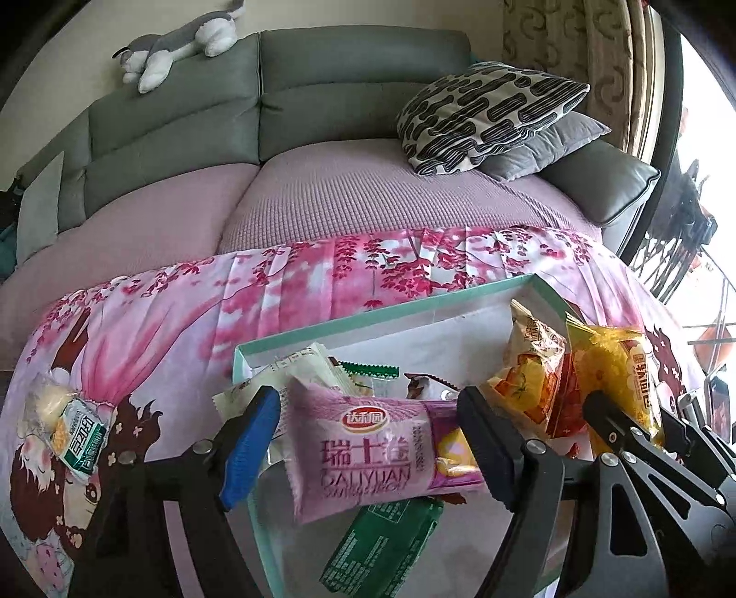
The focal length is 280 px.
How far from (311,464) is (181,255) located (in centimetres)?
43.1

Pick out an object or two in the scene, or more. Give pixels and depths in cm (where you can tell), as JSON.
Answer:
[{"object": "sofa", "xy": [321, 183], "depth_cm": 46.2}, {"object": "green packet", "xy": [386, 547], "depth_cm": 11.1}, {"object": "green-white bun packet", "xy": [69, 427]}, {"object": "pink printed cloth", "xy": [183, 331], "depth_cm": 24.3}, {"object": "teal-rimmed white box", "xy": [382, 313], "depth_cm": 22.4}, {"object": "pink Swiss-roll packet", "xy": [368, 455], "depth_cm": 9.1}]

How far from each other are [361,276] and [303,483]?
0.745 feet

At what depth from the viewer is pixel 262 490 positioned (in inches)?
5.97

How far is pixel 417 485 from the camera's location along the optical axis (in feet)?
0.311

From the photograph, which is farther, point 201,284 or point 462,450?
point 201,284

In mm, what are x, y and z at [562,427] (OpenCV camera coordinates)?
(141, 80, 156)

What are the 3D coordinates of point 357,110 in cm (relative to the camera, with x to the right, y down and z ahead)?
(-2.8, -63.0, 69.7)

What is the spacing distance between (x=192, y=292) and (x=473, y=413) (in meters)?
0.310

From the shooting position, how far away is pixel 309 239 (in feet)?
1.178

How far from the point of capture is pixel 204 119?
63.9 cm

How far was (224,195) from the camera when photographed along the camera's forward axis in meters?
0.551

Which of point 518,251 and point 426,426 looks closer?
point 426,426

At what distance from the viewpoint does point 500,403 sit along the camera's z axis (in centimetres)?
17.0

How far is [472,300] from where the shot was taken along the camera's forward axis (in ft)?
0.810

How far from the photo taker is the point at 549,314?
243 millimetres

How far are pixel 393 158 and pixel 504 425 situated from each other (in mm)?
575
